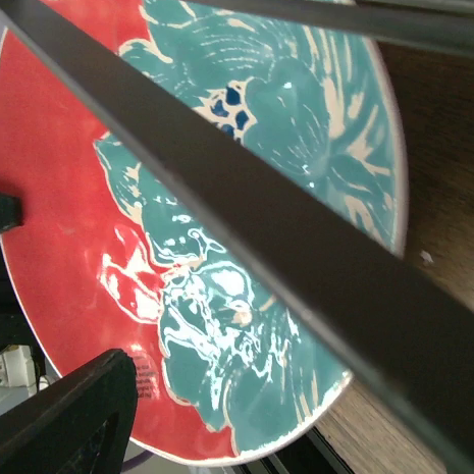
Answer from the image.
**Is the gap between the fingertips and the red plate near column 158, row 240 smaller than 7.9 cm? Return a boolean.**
False

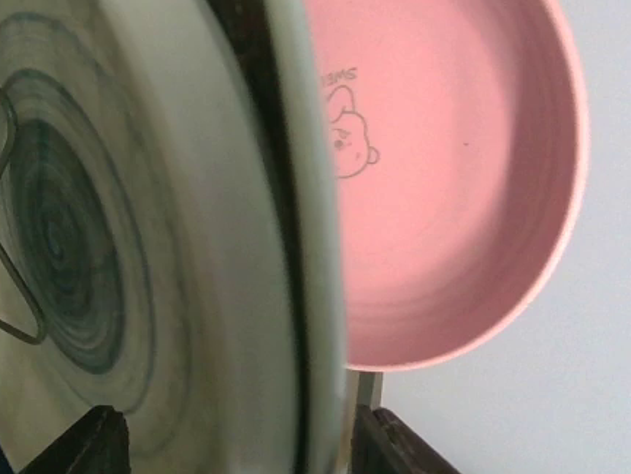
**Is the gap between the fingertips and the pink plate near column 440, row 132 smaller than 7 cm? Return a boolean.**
False

